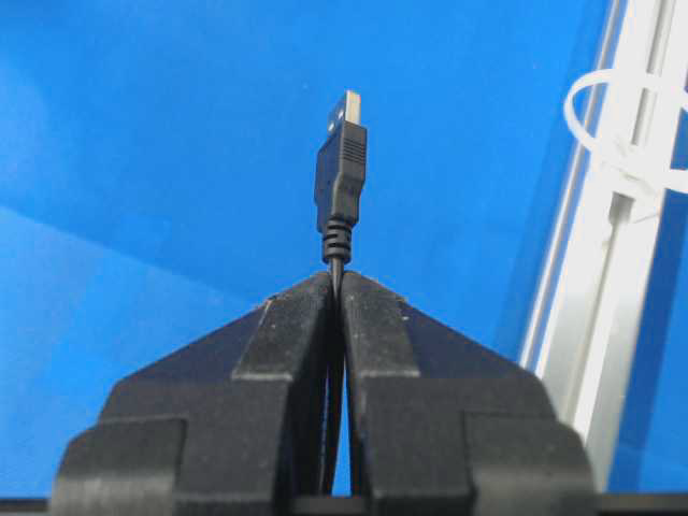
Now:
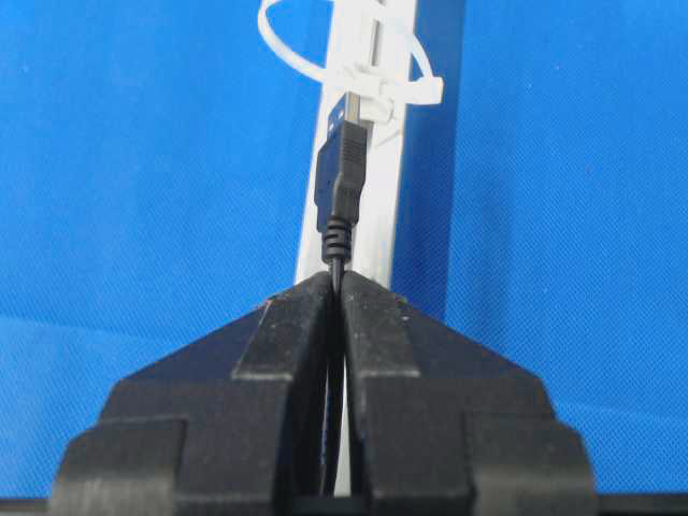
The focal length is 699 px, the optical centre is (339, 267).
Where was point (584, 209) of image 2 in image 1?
out of view
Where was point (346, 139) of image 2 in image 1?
moved
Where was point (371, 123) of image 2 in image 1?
[630, 199]
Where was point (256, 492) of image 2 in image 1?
on the gripper
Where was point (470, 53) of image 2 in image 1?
out of view
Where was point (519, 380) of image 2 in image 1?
on the gripper
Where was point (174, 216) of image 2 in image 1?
[419, 247]
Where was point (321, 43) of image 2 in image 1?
hidden
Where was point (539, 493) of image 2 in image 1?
on the gripper
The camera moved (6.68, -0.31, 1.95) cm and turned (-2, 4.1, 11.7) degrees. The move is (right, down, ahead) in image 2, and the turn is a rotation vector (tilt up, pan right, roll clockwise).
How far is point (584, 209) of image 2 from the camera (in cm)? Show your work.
Match in image 1: out of view, so can't triangulate
Depth: about 26.0 cm
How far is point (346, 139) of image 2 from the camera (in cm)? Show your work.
Match in image 1: it moved, so can't triangulate
Depth: about 14.5 cm
